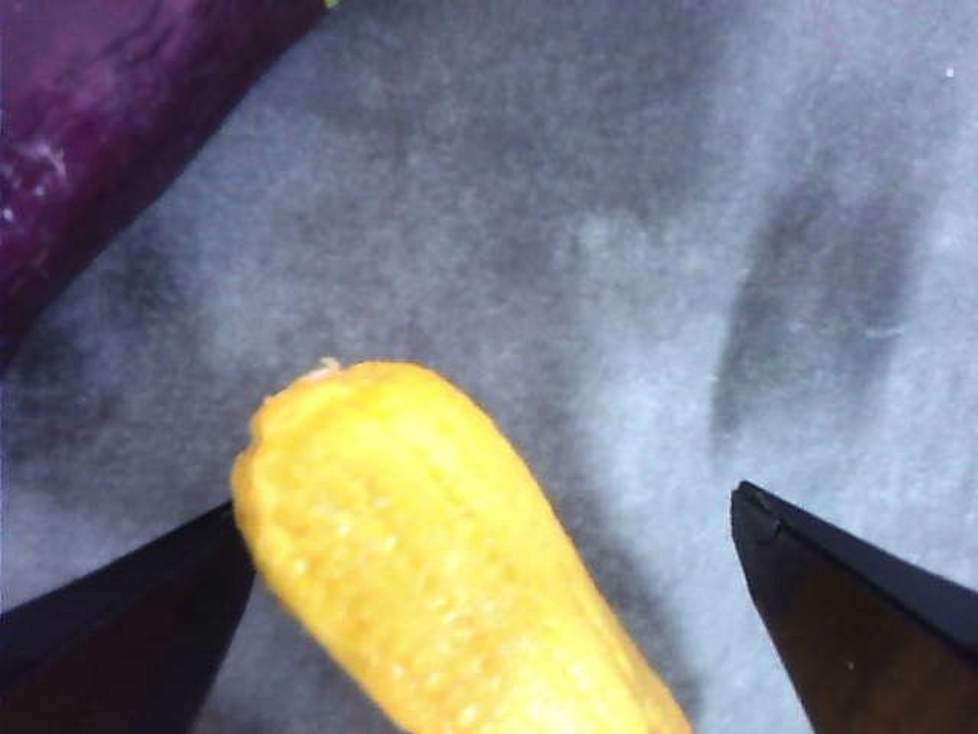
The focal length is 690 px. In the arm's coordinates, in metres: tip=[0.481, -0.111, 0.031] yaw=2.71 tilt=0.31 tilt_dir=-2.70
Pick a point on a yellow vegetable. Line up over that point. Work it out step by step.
Yellow vegetable: pixel (445, 581)
Where the gripper would land: (500, 508)
Offset right in the picture ≈ -0.013 m
Offset up in the picture ≈ -0.003 m
Picture right, in the arm's axes = (cos(yaw), sin(yaw)) = (cos(2.71), sin(2.71)) = (-0.908, 0.418)
Picture up, in the arm's axes = (-sin(yaw), cos(yaw)) = (-0.418, -0.908)
Move = offset right × picture right + offset up × picture up = -0.013 × (-0.908, 0.418) + (-0.003) × (-0.418, -0.908) = (0.013, -0.003) m
Target = tip + move = (0.481, -0.111) + (0.013, -0.003) = (0.494, -0.114) m
Distance to move = √(0.013² + (-0.003)²) = 0.013 m
Lined up already (within 0.02 m)? 0.013 < 0.02, so yes
